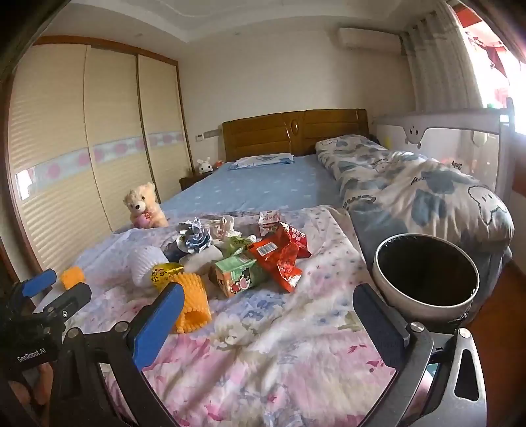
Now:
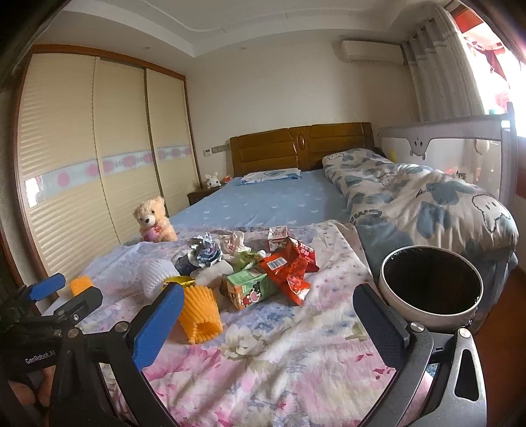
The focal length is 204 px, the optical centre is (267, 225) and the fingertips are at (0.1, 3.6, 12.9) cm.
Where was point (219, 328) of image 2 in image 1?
[208, 317]
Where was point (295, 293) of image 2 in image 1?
[285, 279]
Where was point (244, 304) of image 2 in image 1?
[233, 292]
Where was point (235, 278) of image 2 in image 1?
[224, 264]
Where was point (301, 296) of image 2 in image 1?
[292, 283]
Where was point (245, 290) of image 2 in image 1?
[234, 277]
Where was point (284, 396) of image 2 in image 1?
[275, 389]
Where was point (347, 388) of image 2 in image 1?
[340, 382]
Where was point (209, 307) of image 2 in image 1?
[197, 296]
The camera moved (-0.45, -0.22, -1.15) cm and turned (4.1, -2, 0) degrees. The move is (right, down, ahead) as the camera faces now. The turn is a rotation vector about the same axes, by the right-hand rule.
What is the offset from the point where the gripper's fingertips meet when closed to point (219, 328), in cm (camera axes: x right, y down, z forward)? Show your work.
Match in image 1: (208, 317)
Lens distortion: too large to triangulate
Depth by eye ≈ 23.8 cm
Right of the camera ≈ -6.3 cm
Down from the camera ≈ 13.6 cm
From the fingertips = (right, down, depth) - fingertips = (-6.3, 13.6, 23.8) - (0.1, 3.6, 12.9) = (-6.4, 10.0, 10.9) cm
Between the fingers? no
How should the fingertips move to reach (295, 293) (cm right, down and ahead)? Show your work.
Match in image 1: (285, 279)
Lens distortion: small
Without the rotation = (285, 279) rotated by (-4.1, 2, 0) degrees = (293, 295)
Parallax in x = 293 - 295 = -2 px, too small to triangulate
Depth by eye ≈ 28.9 cm
Right of the camera ≈ 4.1 cm
Down from the camera ≈ 10.1 cm
From the fingertips = (right, down, depth) - fingertips = (4.1, 10.1, 28.9) - (0.1, 3.6, 12.9) = (4.0, 6.5, 16.0) cm
Between the fingers? no
